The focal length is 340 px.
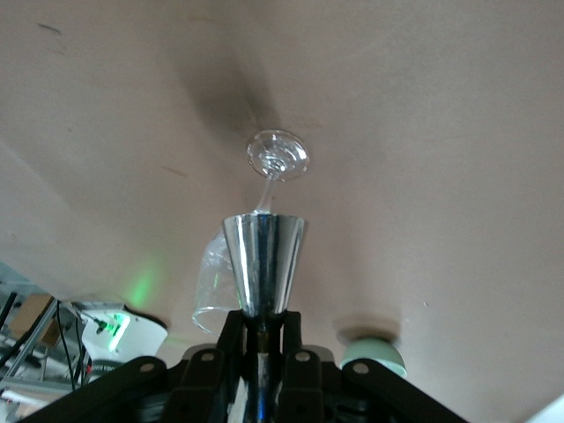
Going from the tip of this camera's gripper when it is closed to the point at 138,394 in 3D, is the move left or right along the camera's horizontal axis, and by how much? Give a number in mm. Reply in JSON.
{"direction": "left", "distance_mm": 33}

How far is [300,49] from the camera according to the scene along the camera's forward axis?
0.284 metres

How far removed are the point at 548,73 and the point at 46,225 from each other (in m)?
0.692

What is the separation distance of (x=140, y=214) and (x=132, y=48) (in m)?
0.260

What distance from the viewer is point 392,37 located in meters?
0.266

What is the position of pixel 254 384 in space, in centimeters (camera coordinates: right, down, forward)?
(-1.3, 7.0, 14.0)

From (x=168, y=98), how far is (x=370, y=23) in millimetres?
202

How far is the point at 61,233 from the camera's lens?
1.912 feet

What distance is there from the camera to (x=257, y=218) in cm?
14.2

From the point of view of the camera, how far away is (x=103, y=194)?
0.480 m

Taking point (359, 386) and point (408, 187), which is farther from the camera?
point (408, 187)

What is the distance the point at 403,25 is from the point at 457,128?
112mm

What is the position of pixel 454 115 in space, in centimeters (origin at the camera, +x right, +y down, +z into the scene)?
(15.4, -9.0, 30.7)

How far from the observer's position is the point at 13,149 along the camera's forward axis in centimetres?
43.6

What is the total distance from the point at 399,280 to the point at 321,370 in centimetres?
45.5

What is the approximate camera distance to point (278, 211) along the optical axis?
1.468 feet

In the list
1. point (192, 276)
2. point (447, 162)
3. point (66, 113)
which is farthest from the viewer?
point (192, 276)

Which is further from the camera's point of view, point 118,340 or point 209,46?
point 118,340

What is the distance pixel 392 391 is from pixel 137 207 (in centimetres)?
46.8

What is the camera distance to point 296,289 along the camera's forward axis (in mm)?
605

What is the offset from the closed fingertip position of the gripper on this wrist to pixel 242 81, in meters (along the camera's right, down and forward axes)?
(-0.029, -0.186, 0.151)

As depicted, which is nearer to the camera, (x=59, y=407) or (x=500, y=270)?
(x=59, y=407)

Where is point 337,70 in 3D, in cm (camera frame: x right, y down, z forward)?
(4.6, -12.5, 29.2)

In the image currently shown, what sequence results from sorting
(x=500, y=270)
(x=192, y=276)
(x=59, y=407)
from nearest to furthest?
(x=59, y=407) < (x=500, y=270) < (x=192, y=276)

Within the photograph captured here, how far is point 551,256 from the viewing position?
433 mm

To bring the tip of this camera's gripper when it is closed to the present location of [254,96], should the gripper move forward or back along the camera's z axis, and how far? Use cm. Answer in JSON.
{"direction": "forward", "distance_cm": 16.0}

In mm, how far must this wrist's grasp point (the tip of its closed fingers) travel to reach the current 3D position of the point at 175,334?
827
